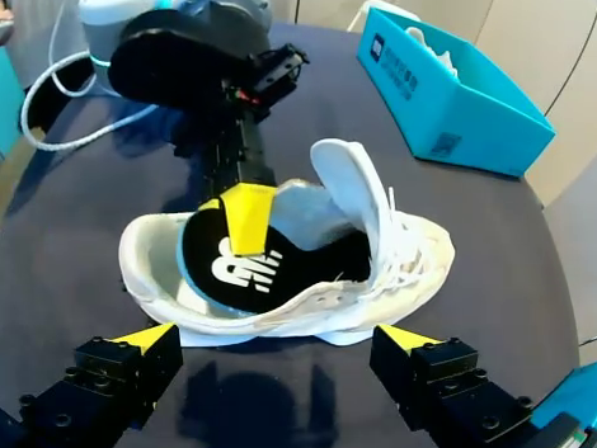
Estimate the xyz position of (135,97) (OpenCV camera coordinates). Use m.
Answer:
(-0.105, -0.085, 0.138)

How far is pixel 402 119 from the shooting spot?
1.297 ft

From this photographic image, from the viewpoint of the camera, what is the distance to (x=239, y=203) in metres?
0.139

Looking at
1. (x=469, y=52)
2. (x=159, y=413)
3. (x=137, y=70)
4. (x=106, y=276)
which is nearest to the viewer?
(x=137, y=70)

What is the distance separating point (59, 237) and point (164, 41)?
0.274m

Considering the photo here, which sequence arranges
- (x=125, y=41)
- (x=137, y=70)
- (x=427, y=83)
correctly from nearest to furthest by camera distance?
1. (x=125, y=41)
2. (x=137, y=70)
3. (x=427, y=83)

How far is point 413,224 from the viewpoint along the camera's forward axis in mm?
214

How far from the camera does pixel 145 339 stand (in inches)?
3.02

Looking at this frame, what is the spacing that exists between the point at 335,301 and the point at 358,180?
0.071 metres

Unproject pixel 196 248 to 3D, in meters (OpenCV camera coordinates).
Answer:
(-0.054, 0.013, 0.135)

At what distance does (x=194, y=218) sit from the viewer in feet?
0.444

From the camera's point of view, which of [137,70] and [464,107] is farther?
[464,107]

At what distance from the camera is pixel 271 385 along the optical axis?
19.8 cm

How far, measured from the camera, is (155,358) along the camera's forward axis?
7.4 cm

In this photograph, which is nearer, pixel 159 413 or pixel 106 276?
pixel 159 413

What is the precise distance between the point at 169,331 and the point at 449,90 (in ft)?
1.226

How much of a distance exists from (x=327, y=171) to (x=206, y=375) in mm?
189

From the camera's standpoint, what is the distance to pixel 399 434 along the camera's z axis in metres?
0.182

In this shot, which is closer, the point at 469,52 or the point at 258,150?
the point at 258,150

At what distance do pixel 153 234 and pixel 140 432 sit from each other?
0.185 metres

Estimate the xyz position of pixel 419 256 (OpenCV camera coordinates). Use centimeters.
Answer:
(9.6, 2.5, 19.6)

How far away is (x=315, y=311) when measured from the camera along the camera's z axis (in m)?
0.155

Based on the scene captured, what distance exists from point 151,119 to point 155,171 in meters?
0.118
